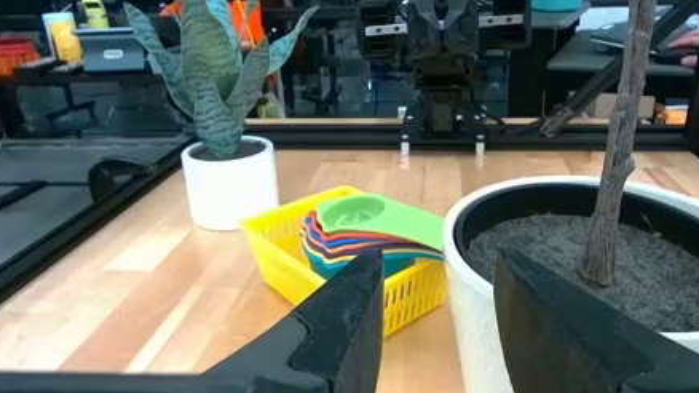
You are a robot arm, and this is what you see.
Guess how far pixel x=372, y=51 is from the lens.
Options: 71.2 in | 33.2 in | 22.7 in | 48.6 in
22.7 in
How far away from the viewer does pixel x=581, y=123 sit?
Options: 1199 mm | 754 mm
754 mm
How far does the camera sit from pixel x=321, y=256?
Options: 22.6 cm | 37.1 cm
37.1 cm
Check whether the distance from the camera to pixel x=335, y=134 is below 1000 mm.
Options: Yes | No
Yes
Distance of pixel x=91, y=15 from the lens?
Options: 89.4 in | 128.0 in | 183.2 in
89.4 in
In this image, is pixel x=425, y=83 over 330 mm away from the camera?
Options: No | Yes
Yes
